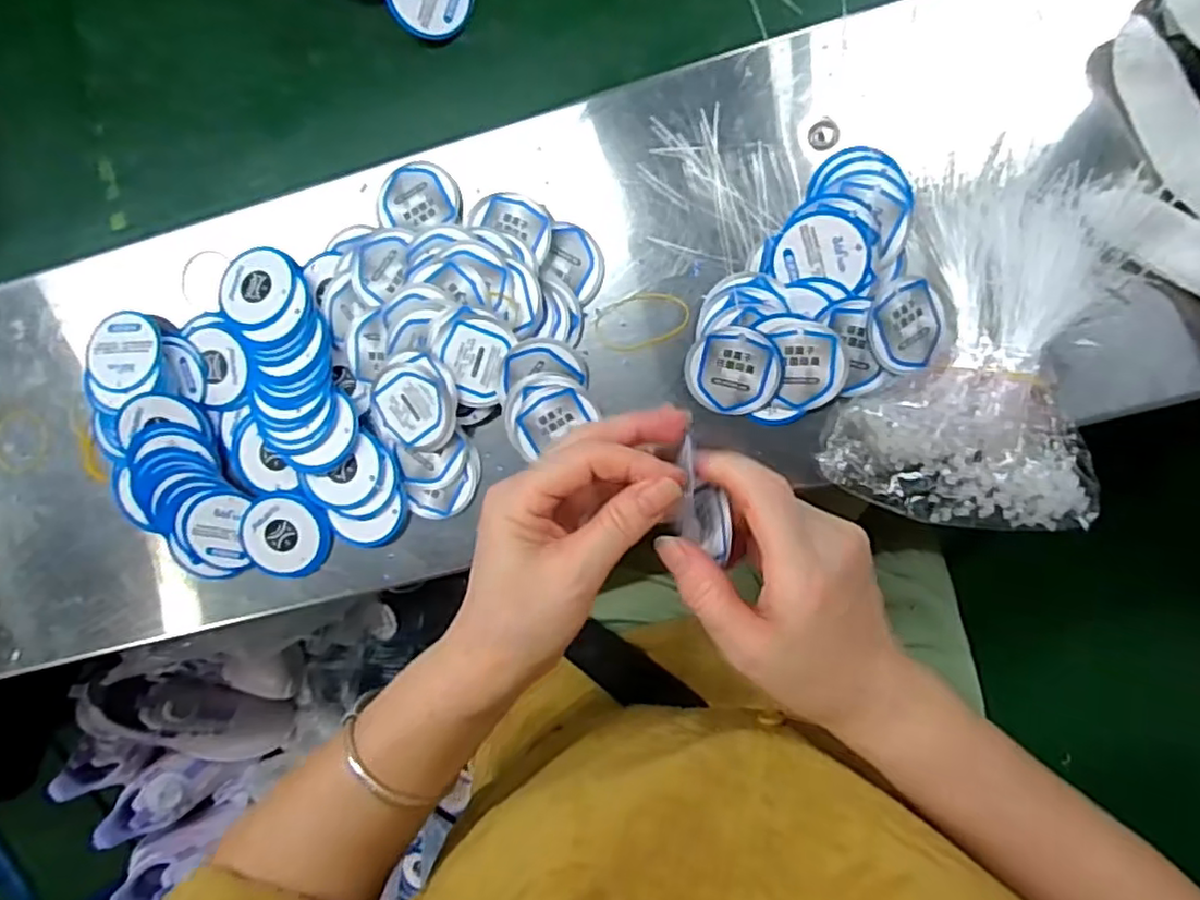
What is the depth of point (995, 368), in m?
0.352
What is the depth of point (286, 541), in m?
0.420
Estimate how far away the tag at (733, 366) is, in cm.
38.4
